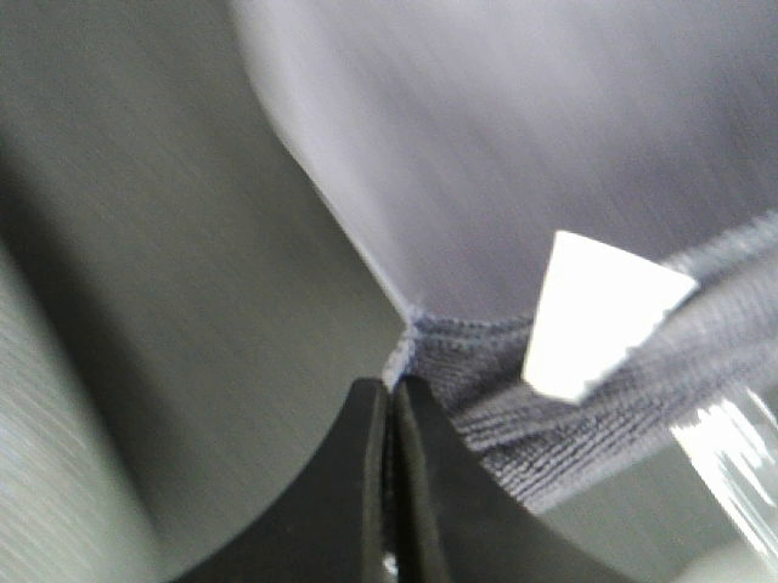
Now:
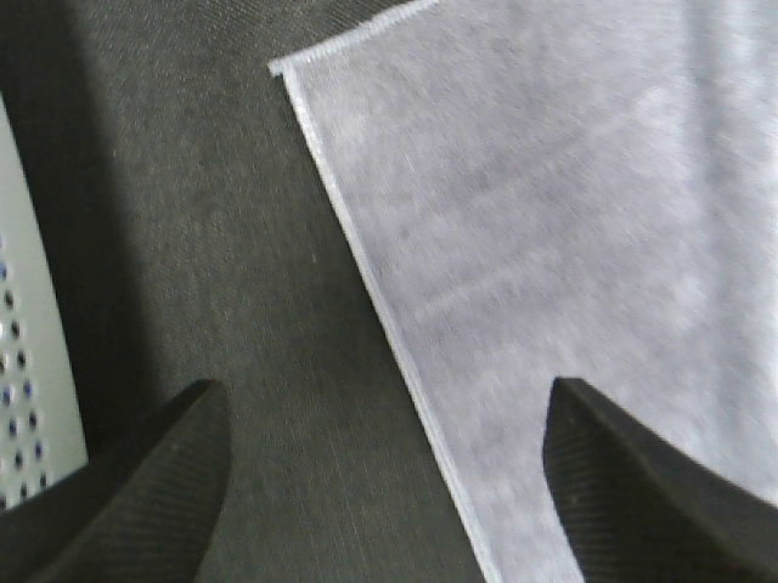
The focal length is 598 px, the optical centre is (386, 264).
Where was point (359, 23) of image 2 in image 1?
out of view
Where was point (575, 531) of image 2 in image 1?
on the gripper
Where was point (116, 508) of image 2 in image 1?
on the gripper
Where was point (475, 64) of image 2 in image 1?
out of view
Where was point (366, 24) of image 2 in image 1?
out of view
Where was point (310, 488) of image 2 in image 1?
[246, 340]
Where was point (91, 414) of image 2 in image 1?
[60, 332]
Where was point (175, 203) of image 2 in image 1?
[75, 149]
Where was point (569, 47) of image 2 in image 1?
out of view
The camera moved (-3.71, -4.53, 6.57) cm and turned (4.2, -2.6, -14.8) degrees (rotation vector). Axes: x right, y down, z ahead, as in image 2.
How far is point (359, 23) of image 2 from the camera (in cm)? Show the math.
Match in image 1: out of view, so can't triangulate
Depth: about 23.7 cm
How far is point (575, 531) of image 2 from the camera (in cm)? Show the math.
Match in image 1: it moves with the camera, so can't triangulate
Depth: about 10.6 cm
